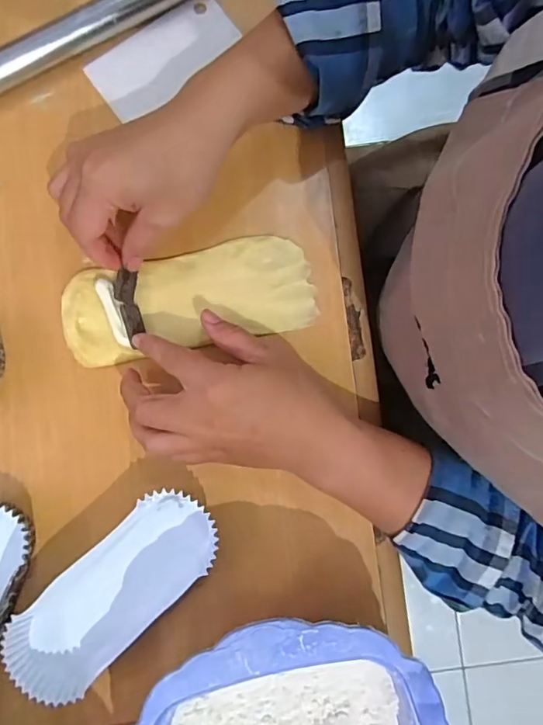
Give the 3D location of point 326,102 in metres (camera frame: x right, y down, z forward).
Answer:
(0.035, -0.166, 0.326)

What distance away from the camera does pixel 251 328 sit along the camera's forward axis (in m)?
0.359

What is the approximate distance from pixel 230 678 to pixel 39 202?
33.5 centimetres

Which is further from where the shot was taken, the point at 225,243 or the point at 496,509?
the point at 225,243

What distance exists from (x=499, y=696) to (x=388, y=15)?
1456 mm

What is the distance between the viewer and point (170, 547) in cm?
34.3

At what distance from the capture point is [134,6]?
36.6 cm

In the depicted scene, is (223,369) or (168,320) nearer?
(223,369)

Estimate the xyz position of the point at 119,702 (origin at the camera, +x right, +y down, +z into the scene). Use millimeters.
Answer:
(-99, 222, 334)

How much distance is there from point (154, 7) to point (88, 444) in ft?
1.044

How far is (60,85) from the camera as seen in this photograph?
0.371 metres

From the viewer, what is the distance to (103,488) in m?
0.347

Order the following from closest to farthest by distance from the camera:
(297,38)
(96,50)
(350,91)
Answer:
(297,38), (350,91), (96,50)

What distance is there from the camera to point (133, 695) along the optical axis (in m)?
0.333

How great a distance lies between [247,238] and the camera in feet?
1.202

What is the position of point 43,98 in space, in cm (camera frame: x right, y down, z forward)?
(-16.6, -19.2, 37.1)

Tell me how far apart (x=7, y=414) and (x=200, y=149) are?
0.725 feet

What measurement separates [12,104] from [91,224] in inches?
5.90

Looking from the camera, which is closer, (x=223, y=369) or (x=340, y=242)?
(x=223, y=369)

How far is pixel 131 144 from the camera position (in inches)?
11.30

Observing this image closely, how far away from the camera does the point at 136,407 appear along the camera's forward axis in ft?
1.005

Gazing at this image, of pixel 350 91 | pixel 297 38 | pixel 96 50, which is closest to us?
pixel 297 38

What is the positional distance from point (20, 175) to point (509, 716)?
1.464m
